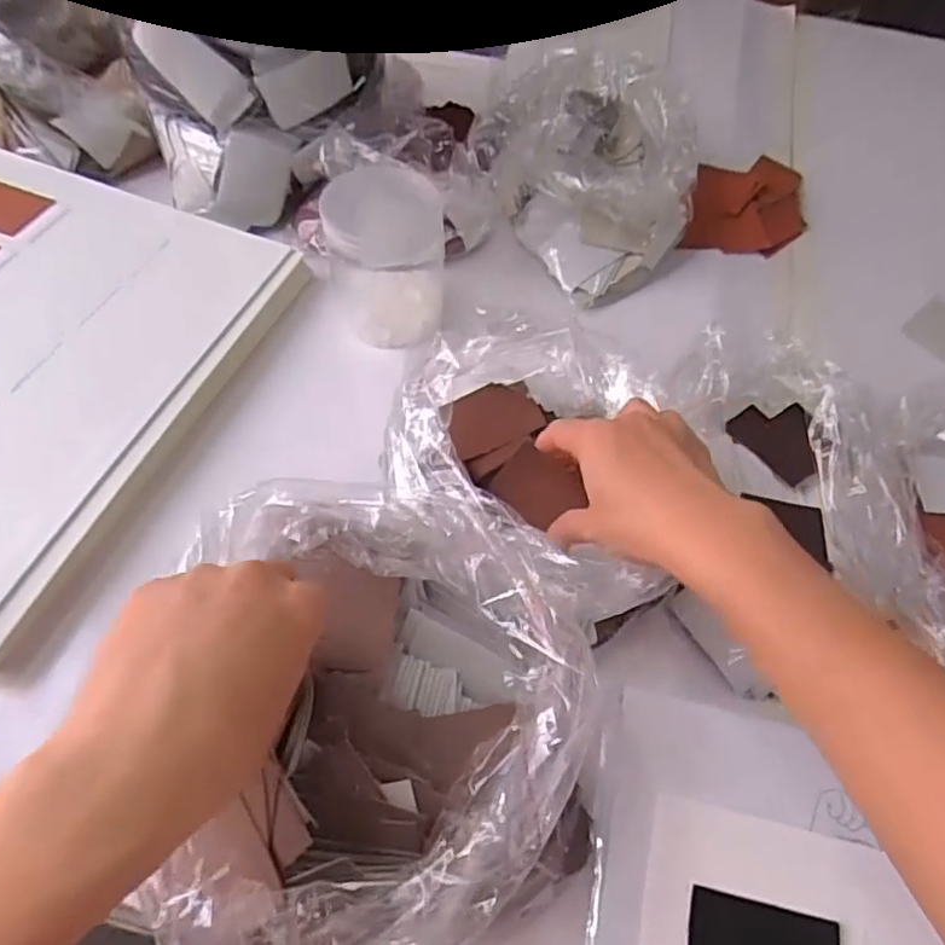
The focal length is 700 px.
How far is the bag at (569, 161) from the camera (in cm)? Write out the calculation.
Edge pixels: (517, 77), (675, 245)
True size ≈ 20.0 cm
Apparent size = sqrt((675 - 517)^2 + (245 - 77)^2) = 231 px
Distance = focal length * true size / apparent size = 700 * 20.0 / 231 = 60.6 cm
